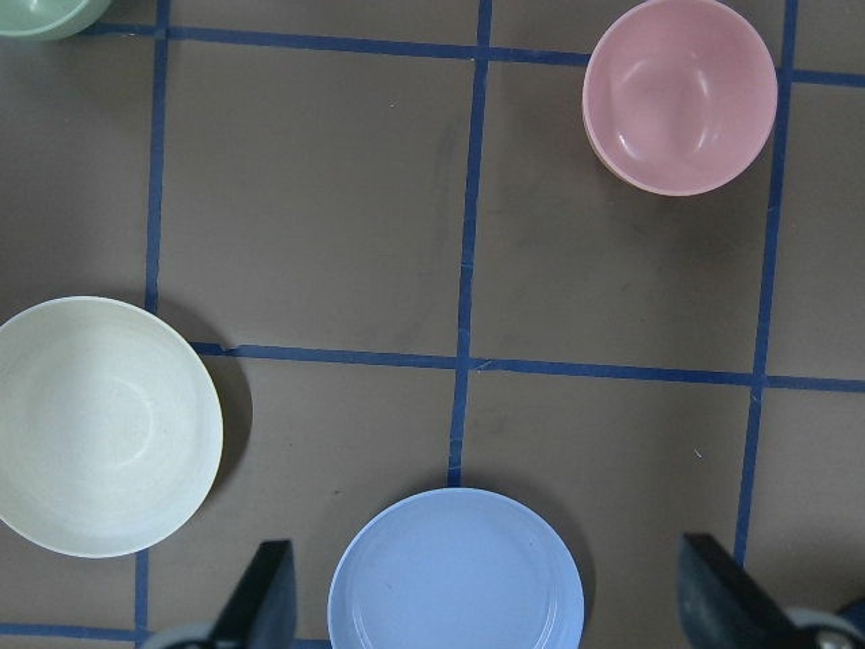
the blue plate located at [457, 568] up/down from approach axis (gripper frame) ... 17.7 cm down
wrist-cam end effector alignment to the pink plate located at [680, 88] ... 17.4 cm to the right; 20.1 cm up
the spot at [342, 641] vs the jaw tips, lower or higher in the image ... lower
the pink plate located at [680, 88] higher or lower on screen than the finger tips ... higher
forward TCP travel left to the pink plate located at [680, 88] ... 34.5 cm
